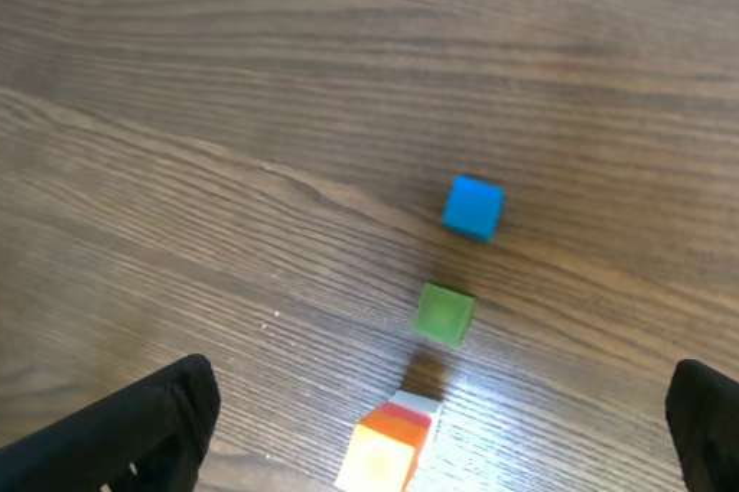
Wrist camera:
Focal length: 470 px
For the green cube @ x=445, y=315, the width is 3cm.
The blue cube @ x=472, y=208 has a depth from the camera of 24cm.
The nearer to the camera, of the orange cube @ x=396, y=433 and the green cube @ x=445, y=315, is the orange cube.
